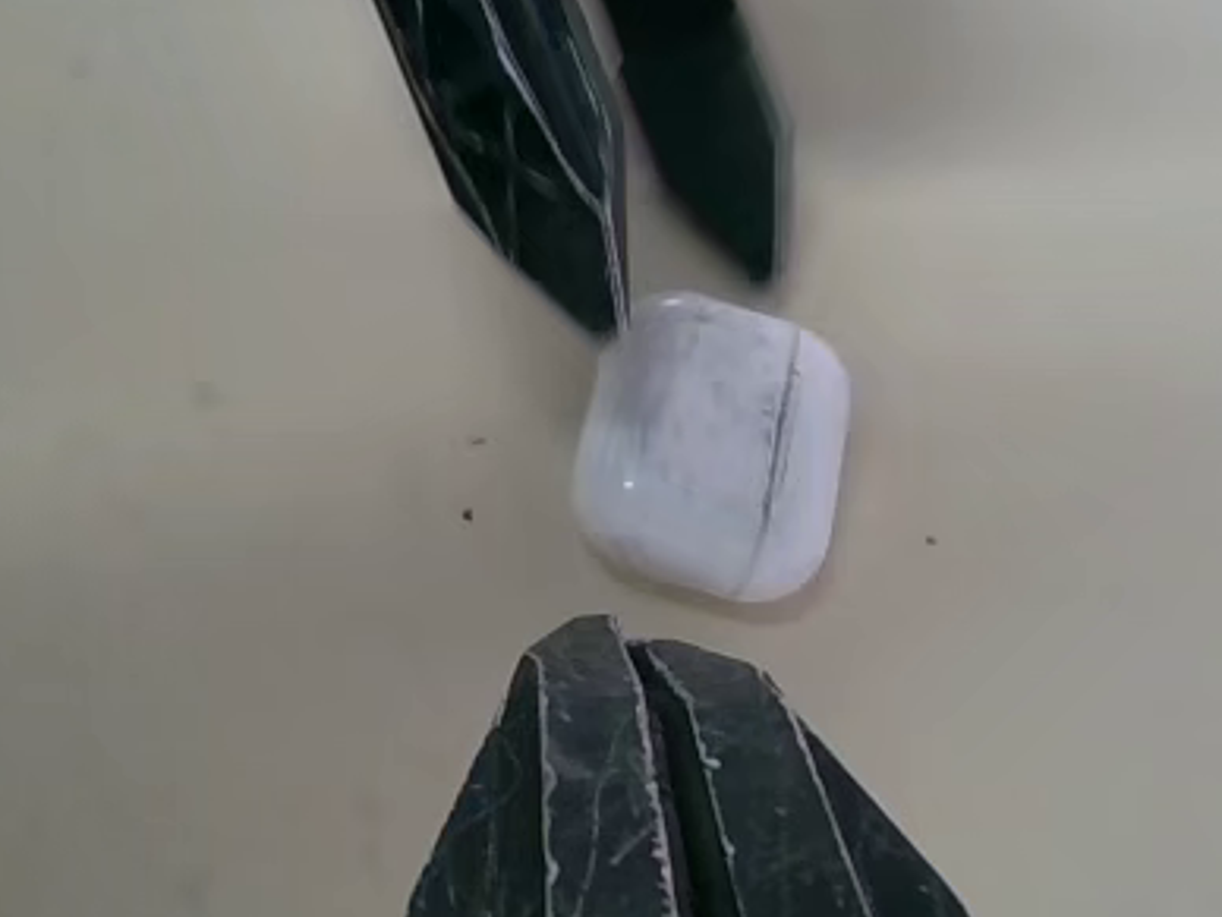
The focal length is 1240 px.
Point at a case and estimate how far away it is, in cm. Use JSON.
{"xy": [716, 449], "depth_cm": 21.1}
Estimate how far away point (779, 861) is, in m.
0.067
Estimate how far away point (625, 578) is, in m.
0.200
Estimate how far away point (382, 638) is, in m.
0.191
